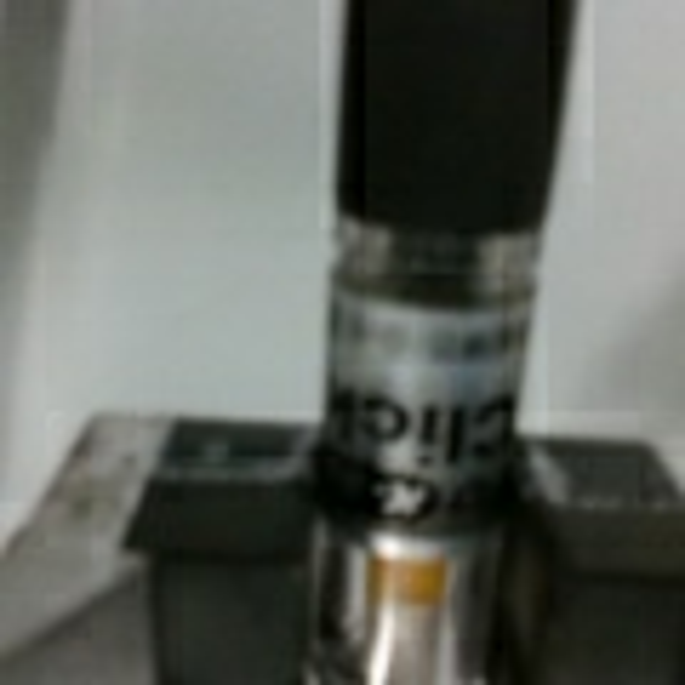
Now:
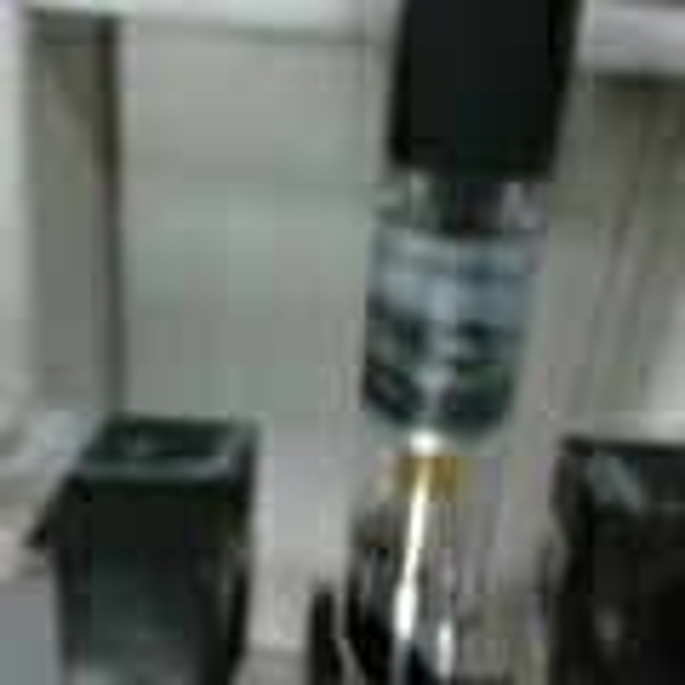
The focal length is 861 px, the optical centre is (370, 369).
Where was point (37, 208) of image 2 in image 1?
out of view
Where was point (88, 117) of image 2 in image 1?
out of view
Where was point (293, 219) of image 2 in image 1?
out of view
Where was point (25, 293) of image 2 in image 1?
out of view
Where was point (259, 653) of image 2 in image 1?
out of view
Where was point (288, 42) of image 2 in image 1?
out of view
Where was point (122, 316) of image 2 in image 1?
out of view
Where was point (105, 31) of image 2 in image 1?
out of view
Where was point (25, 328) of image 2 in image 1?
out of view
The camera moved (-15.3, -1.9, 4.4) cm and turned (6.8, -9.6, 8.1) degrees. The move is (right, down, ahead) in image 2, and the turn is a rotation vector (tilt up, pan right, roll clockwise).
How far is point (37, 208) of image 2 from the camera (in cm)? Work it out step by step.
In image 1: out of view, so can't triangulate
Estimated depth ~ 7.4 cm
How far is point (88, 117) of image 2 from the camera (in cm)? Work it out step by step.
In image 1: out of view, so can't triangulate
Estimated depth ~ 8.1 cm
